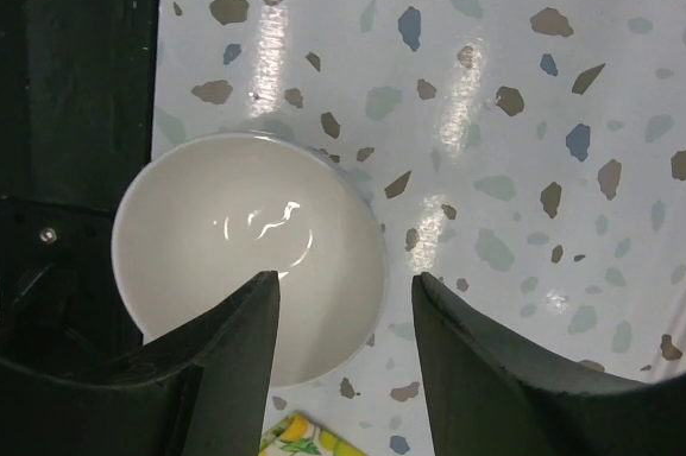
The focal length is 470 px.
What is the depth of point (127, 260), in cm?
20.3
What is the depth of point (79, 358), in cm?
26.3
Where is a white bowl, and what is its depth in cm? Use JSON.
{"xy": [233, 207], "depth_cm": 25.7}
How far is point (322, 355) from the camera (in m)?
0.23
